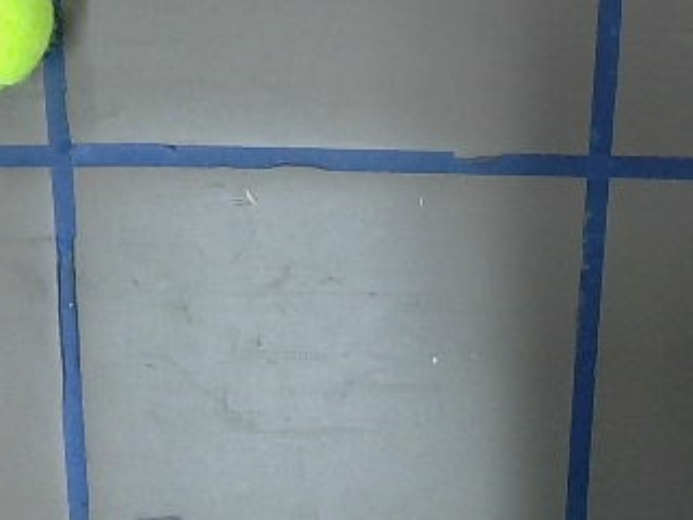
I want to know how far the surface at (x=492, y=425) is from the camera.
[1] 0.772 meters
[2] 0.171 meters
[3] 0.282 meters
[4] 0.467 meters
[4]
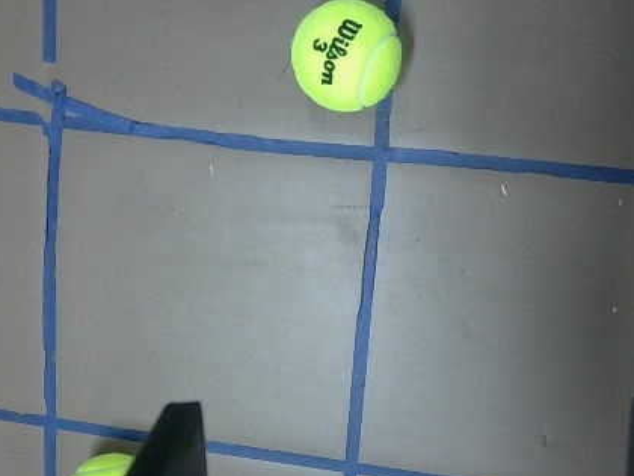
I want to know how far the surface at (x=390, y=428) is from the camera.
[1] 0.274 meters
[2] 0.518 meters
[2]
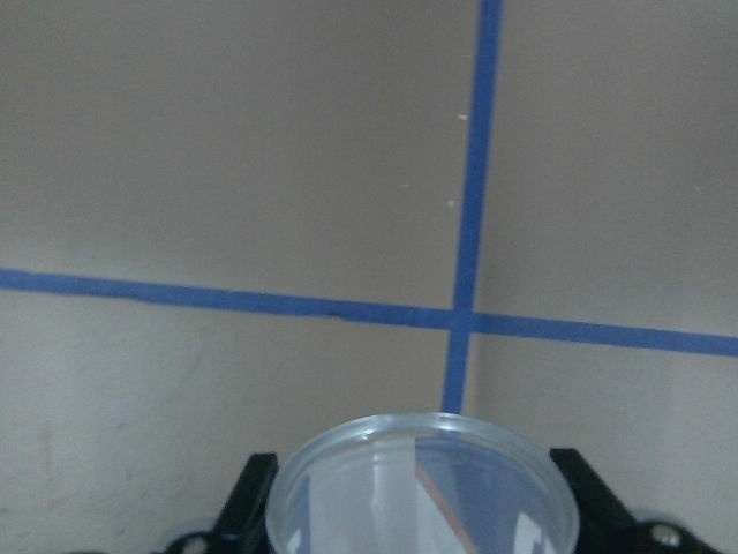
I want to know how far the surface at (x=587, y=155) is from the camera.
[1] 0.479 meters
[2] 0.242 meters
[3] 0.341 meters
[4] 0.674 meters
[2]
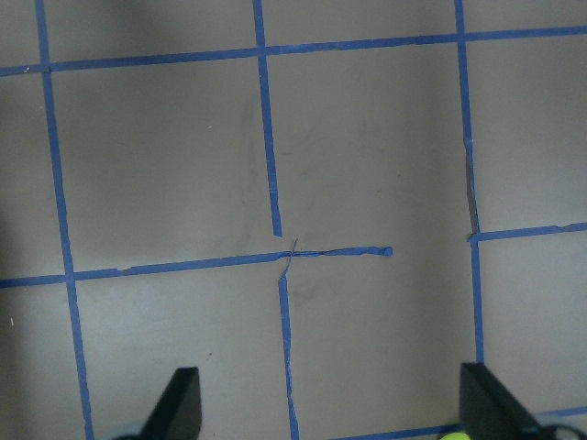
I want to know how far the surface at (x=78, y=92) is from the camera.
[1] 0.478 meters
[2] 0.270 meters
[1]
